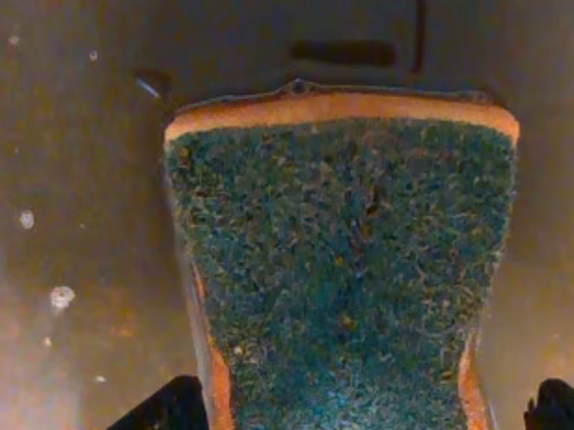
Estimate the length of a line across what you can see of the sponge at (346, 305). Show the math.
True span ~ 4.4 cm
Edge pixels: (191, 305), (483, 305)
Apparent span = 483 - 191 = 292 px
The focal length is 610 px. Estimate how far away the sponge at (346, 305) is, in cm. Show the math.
Distance = focal length * true span / apparent span = 610 * 4.4 / 292 = 9.2 cm
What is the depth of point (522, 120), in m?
0.11
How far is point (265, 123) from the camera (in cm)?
8.6
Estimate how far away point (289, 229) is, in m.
0.09
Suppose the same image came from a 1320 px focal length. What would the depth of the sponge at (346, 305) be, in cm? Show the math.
Distance = focal length * true span / apparent span = 1320 * 4.4 / 292 = 19.9 cm
